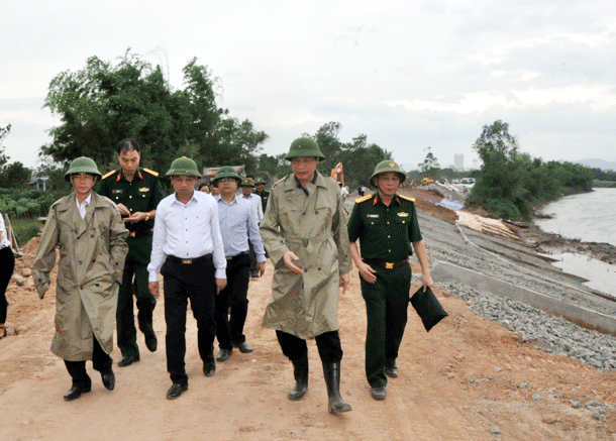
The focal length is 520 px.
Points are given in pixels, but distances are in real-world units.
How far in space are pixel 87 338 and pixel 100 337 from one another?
118 millimetres

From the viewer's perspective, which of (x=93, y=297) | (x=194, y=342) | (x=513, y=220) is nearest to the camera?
(x=93, y=297)

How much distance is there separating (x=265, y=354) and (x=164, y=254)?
1.88m

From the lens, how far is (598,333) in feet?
36.1

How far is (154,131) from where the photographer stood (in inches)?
1219

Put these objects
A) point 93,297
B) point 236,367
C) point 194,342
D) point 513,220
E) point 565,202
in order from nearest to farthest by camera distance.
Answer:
1. point 93,297
2. point 236,367
3. point 194,342
4. point 513,220
5. point 565,202

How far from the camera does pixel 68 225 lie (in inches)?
173

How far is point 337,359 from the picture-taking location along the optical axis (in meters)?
4.21

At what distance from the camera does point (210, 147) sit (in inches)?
1817

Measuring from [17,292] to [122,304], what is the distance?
5.63 metres

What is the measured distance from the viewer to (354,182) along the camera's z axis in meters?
63.6

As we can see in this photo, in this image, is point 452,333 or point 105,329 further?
point 452,333

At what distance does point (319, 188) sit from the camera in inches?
169

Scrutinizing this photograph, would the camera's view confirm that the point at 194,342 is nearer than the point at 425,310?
No

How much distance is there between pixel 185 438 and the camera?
12.5ft

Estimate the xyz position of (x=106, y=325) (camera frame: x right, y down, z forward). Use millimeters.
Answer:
(-1707, 890, 4367)

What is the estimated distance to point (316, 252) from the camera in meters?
4.12

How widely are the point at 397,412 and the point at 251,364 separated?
176 centimetres

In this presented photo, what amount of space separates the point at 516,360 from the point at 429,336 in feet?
3.88

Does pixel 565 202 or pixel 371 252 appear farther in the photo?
pixel 565 202

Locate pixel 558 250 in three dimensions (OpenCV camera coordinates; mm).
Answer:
(16678, 2013, 34250)

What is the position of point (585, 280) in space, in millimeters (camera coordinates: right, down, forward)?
(12851, 2762, 23891)

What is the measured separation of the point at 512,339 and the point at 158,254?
5.15 m
